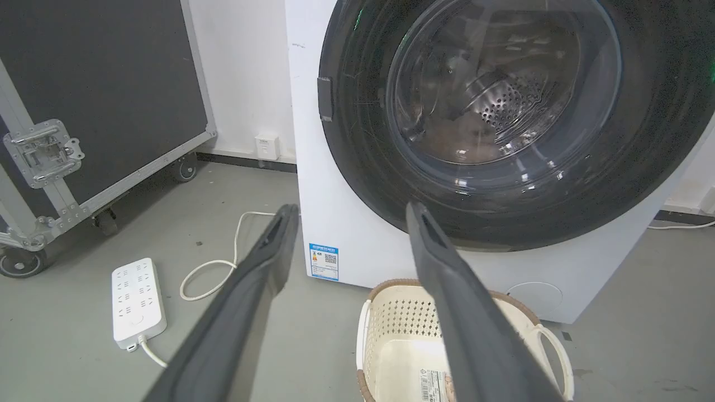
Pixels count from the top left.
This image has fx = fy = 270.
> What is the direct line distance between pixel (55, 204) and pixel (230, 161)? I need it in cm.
67.8 cm.
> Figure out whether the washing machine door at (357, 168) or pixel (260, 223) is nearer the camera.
The washing machine door at (357, 168).
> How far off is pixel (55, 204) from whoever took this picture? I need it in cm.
60.6 cm.
